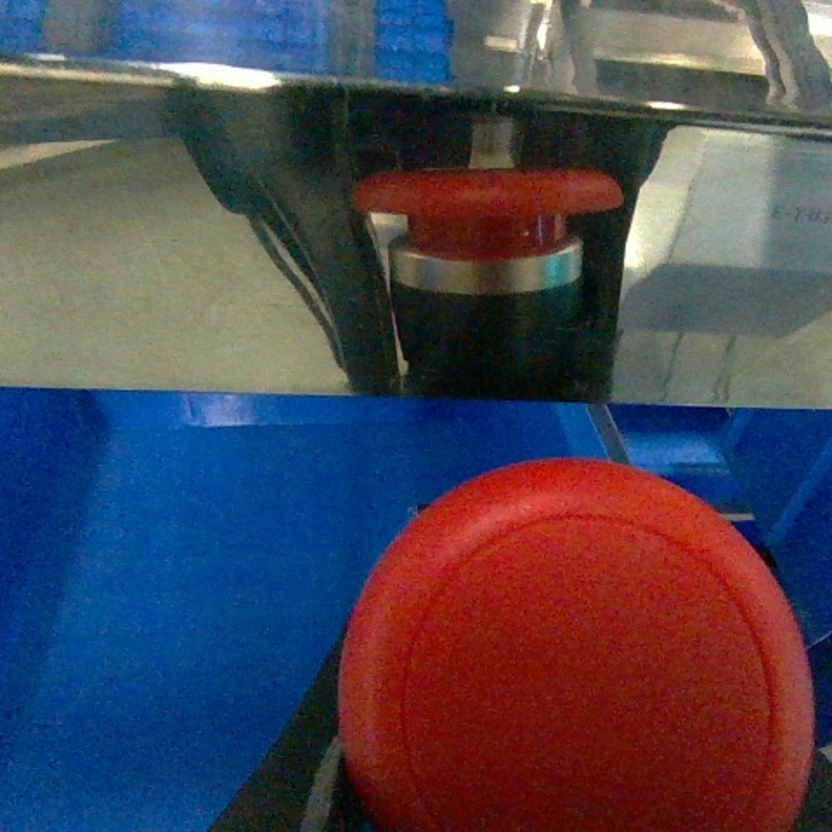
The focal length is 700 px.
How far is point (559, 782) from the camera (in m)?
0.060
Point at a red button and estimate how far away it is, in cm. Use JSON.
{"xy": [576, 657], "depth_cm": 6.1}
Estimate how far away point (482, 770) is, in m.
0.061
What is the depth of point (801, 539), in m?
0.514
